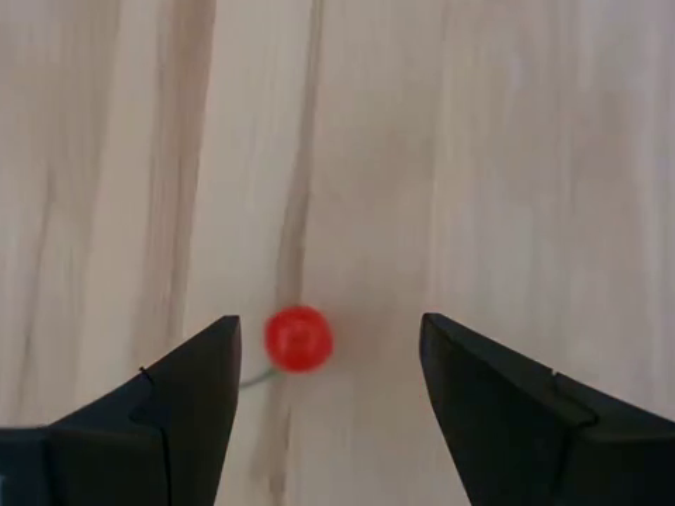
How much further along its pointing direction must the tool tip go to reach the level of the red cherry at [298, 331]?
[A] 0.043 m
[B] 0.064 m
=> A
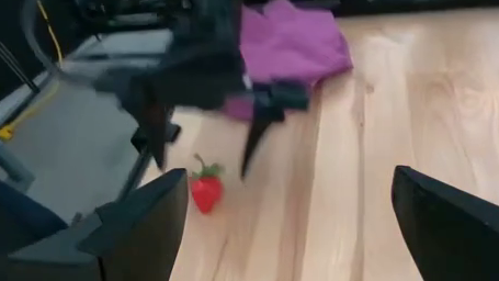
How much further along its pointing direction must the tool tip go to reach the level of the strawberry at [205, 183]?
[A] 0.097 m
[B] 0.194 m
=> B
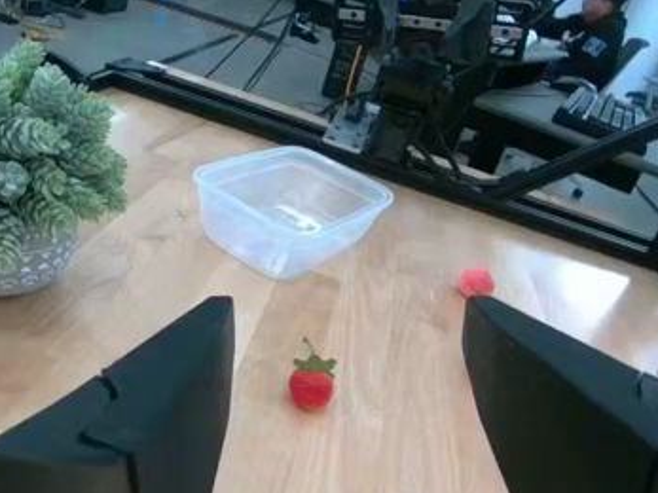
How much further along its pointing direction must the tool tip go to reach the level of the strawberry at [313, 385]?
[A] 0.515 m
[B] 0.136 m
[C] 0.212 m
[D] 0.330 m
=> C
